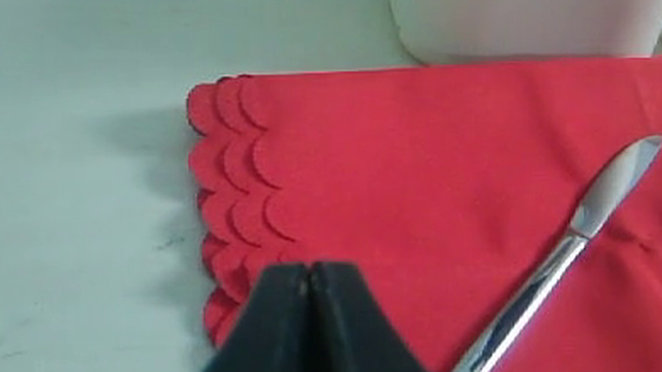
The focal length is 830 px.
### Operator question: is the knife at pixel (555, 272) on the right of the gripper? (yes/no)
yes

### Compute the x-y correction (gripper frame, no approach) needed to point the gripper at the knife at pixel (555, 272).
To line the gripper up with the knife at pixel (555, 272) in its own frame, it should move 4.1 inches right and 4.6 inches down.

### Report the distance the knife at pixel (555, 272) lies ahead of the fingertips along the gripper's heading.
The fingertips would come level with the knife at pixel (555, 272) after a forward move of 7.9 inches.

